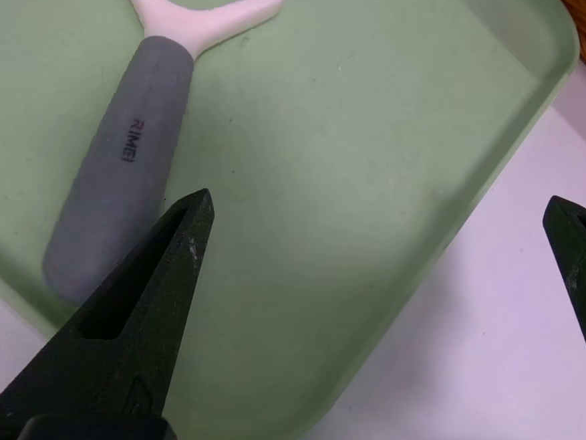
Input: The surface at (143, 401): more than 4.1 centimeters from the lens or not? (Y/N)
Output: Y
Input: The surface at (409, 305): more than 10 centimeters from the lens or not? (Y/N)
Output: Y
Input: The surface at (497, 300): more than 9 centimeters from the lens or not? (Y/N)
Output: Y
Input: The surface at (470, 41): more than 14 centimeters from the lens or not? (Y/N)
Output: Y
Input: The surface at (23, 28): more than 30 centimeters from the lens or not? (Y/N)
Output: N
